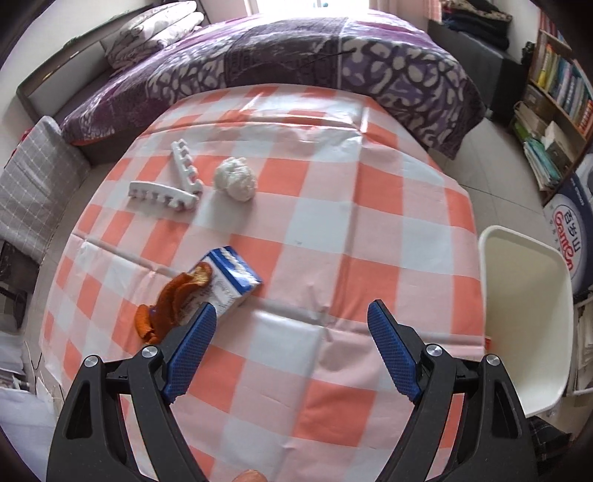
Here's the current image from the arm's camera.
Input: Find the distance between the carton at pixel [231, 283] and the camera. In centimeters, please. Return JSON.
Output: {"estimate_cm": 18.7}
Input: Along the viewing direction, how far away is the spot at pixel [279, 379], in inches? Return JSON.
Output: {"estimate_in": 6.4}
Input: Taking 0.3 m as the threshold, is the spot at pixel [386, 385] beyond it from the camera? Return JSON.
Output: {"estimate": false}
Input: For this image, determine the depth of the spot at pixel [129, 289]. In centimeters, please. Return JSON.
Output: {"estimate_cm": 21.6}
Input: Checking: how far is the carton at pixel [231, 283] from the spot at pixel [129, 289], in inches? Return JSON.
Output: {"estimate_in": 5.6}
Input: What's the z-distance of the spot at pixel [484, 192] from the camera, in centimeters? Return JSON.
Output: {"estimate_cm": 51.3}
